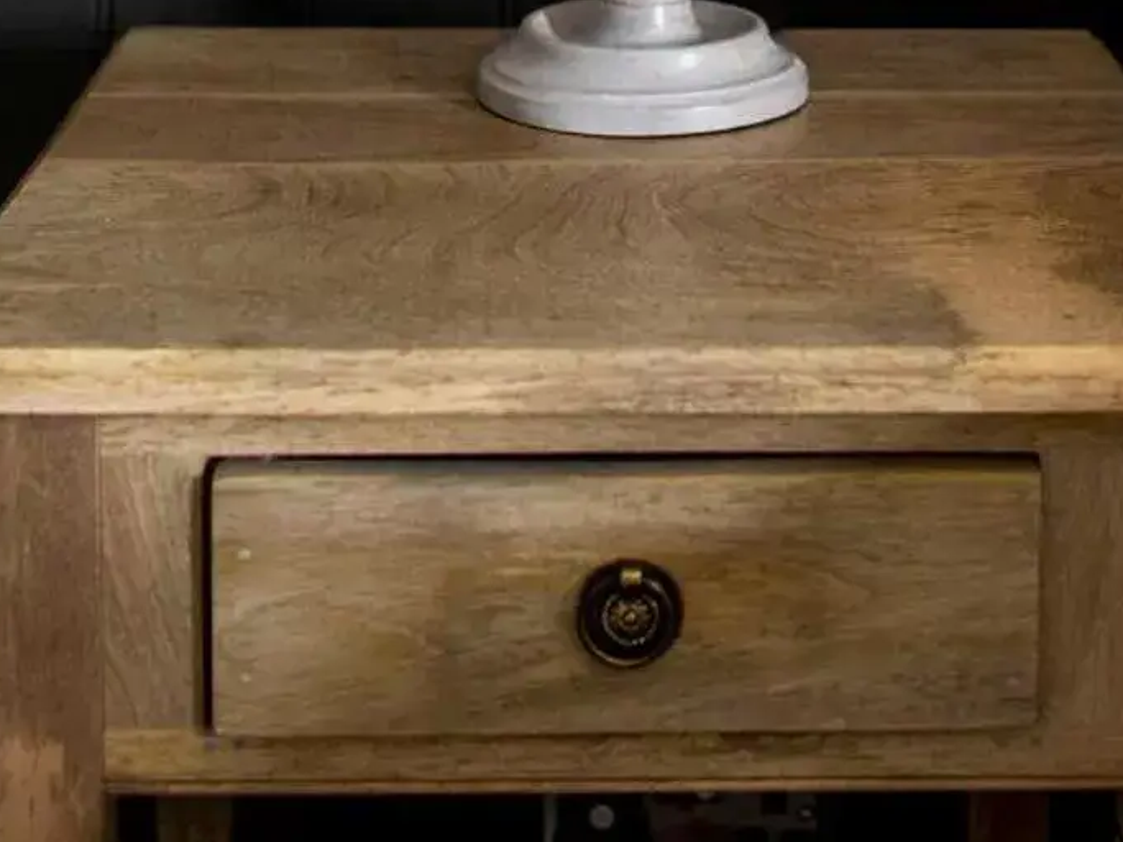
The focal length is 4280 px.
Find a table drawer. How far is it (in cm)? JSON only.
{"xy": [616, 594], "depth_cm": 157.2}
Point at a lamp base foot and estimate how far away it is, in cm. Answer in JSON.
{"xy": [642, 76], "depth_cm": 182.3}
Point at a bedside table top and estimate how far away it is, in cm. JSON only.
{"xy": [609, 253], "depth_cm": 163.9}
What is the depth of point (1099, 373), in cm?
153.7
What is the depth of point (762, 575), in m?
1.577
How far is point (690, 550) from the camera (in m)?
1.574
